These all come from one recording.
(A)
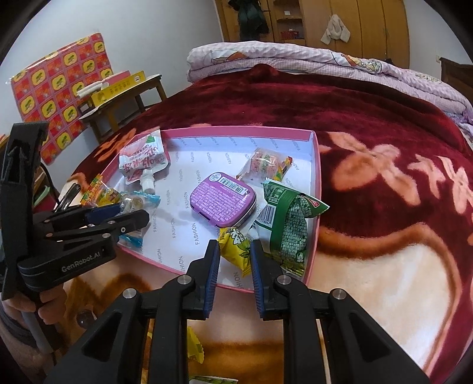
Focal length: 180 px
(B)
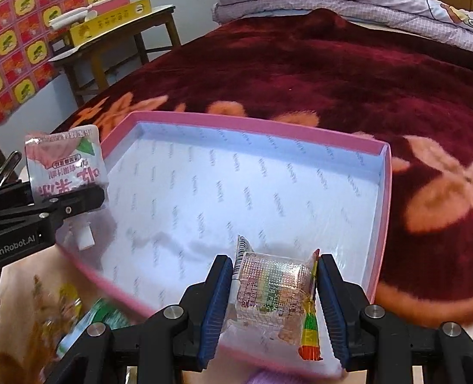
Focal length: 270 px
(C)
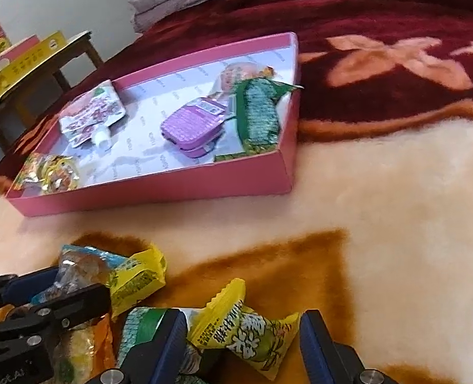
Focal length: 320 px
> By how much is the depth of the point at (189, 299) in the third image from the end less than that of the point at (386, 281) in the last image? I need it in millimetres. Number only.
60
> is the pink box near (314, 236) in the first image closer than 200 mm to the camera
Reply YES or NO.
YES
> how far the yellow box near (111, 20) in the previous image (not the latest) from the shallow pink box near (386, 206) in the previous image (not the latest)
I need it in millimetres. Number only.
1368
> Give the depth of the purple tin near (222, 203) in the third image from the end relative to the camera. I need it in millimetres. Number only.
159
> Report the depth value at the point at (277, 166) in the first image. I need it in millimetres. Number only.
174
